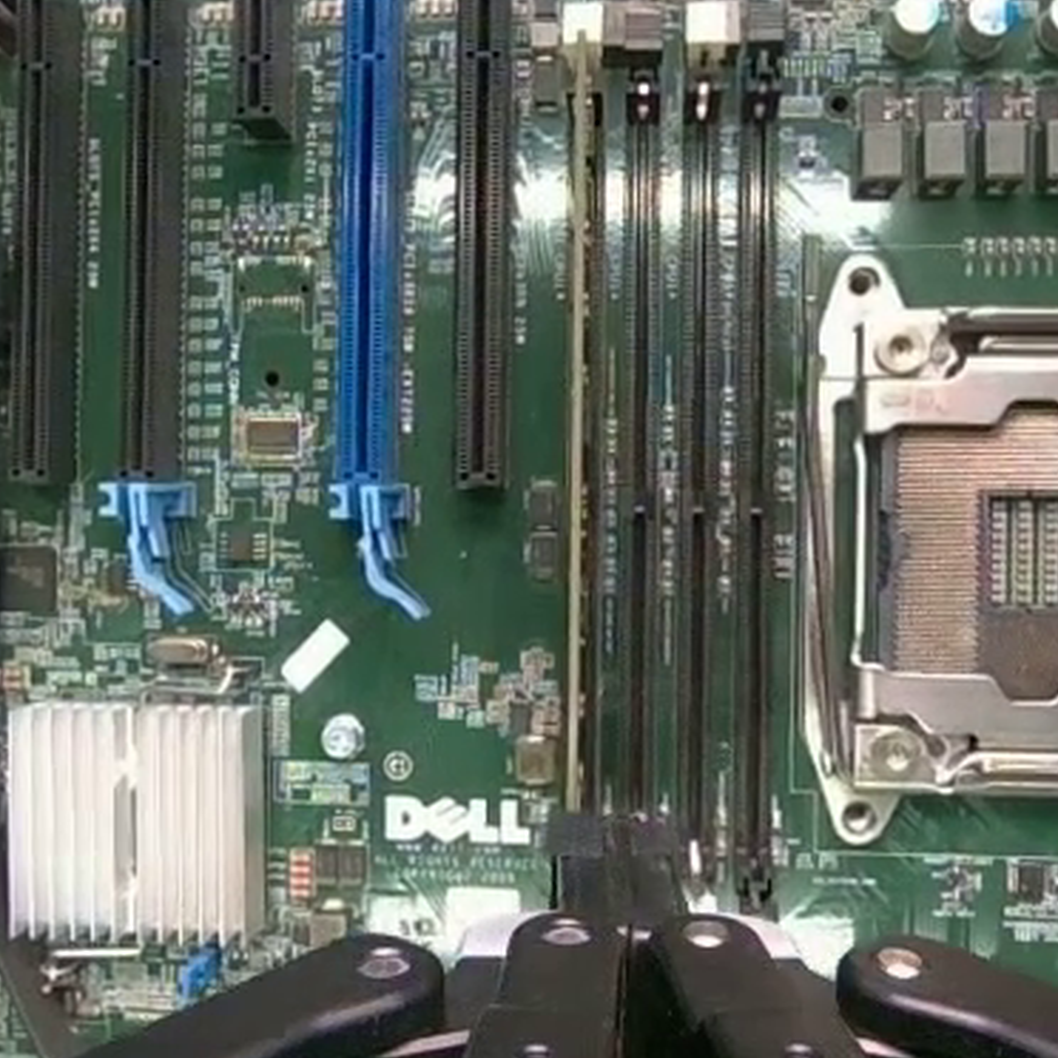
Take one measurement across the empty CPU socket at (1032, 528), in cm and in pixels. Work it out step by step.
Real size: about 8.3 cm
Edges: (1030, 312), (1036, 798)
Size in the image = sqrt((1036 - 1030)^2 + (798 - 312)^2) = 486 px
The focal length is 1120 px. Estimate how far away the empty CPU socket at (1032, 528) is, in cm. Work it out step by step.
Distance from the camera = focal length * real size / size in the image = 1120 * 8.3 / 486 = 19.1 cm
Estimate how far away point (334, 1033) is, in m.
0.090
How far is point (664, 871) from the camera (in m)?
0.136
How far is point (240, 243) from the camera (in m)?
0.207
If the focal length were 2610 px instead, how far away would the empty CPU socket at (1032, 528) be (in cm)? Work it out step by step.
Distance from the camera = focal length * real size / size in the image = 2610 * 8.3 / 486 = 44.6 cm
